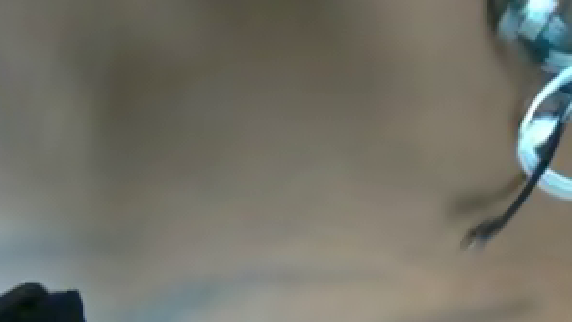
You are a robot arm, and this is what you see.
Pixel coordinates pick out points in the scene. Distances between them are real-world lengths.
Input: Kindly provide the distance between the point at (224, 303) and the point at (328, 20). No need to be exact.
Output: 150 millimetres
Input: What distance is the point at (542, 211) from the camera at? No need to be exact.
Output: 351 millimetres
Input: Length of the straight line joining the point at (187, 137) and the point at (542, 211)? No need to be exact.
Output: 204 millimetres
